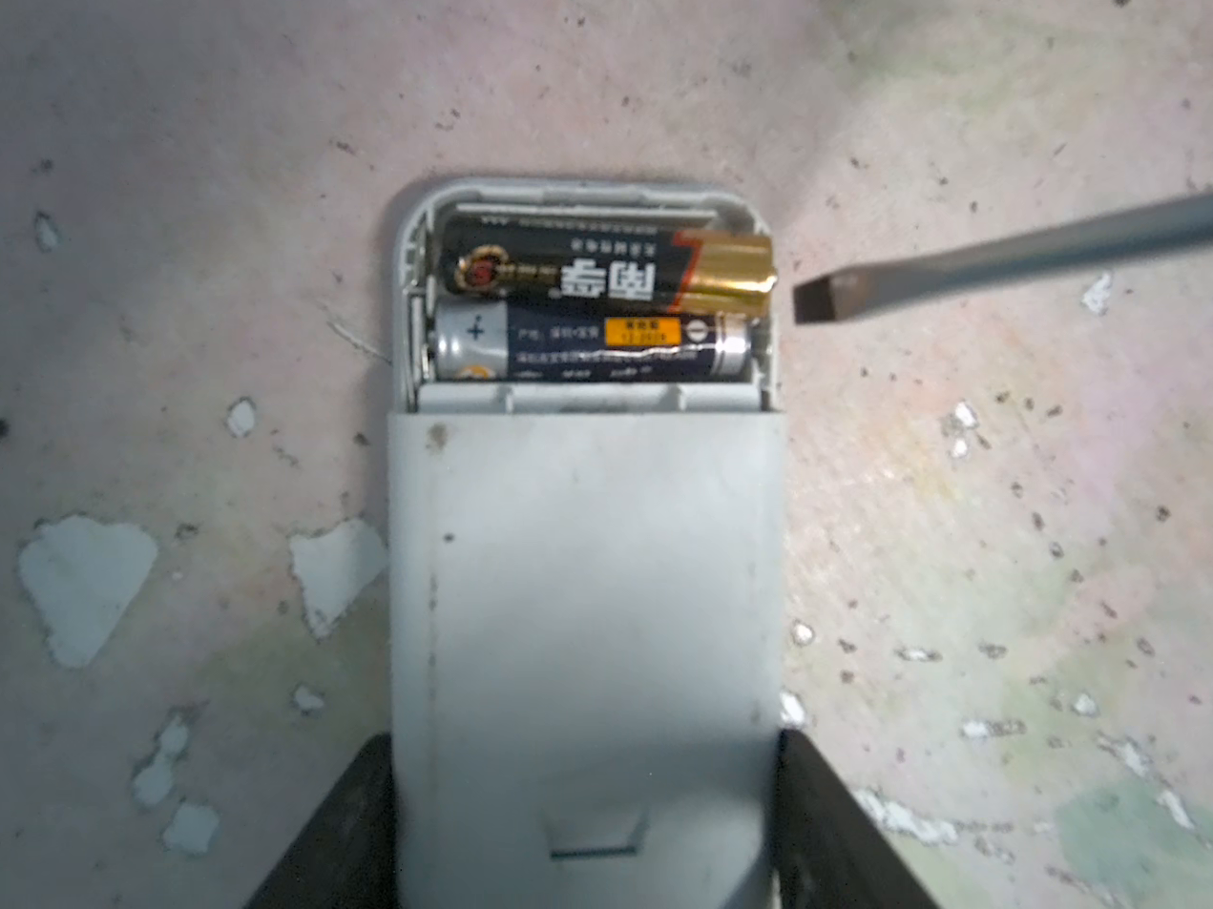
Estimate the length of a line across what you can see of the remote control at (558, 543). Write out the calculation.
Physical size ≈ 5.3 cm
Endpoints: (388, 543), (782, 543)
Apparent size = 782 - 388 = 394 px
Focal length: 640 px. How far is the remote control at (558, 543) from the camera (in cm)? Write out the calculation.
Distance = focal length * physical size / apparent size = 640 * 5.3 / 394 = 8.6 cm
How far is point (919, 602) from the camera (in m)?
0.10
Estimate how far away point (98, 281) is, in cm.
9.1
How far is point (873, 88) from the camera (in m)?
0.10
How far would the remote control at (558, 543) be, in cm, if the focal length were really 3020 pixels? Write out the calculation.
Distance = focal length * physical size / apparent size = 3020 * 5.3 / 394 = 40.6 cm
